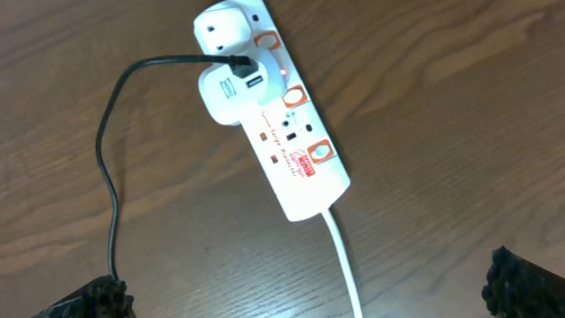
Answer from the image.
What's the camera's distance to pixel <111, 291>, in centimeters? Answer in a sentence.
In this image, the depth of pixel <111, 291> is roughly 9.1 cm.
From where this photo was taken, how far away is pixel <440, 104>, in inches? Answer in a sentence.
The z-distance from the camera to pixel <440, 104> is 13.1 in.
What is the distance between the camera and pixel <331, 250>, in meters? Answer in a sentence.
From the viewpoint of this photo, pixel <331, 250> is 0.346 m away.
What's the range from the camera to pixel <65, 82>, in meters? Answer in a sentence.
The distance between the lens and pixel <65, 82> is 0.370 m.
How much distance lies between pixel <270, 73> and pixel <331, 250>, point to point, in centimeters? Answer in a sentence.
A straight line from pixel <270, 73> to pixel <331, 250> would be 17.3 cm long.
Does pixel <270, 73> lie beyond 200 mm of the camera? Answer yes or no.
yes
